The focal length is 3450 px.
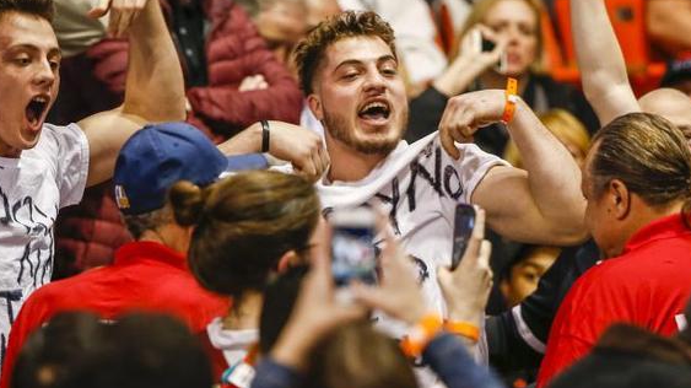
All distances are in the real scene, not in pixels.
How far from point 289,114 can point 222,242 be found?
187 inches

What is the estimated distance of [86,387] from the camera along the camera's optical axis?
19.3 ft

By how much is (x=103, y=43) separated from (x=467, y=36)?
224cm

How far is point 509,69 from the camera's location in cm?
1449

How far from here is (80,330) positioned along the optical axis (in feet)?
21.8

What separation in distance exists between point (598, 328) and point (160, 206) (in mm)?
1184

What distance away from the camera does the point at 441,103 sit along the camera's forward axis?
514 inches

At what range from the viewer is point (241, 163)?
9.72 m

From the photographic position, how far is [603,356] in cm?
697

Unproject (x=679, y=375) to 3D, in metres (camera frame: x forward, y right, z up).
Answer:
(6.76, 0.65, -0.36)

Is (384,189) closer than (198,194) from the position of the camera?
No

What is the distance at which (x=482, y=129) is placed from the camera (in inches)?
552

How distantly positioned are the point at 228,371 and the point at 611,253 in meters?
2.53

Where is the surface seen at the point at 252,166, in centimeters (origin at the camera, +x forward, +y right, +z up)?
(964, -26, 8)

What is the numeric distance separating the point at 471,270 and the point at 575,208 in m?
2.96

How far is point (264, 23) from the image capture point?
13.9 metres

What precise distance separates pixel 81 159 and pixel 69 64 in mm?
1666

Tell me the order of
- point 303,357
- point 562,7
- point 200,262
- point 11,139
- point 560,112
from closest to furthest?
point 303,357 < point 200,262 < point 11,139 < point 560,112 < point 562,7

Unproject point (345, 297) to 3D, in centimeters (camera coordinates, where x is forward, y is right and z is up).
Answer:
(636, 0, -19)

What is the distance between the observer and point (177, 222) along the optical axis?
8787 millimetres

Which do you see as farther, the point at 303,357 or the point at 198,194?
the point at 198,194

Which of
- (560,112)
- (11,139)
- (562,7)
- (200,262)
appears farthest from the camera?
(562,7)

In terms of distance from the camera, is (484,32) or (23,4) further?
(484,32)
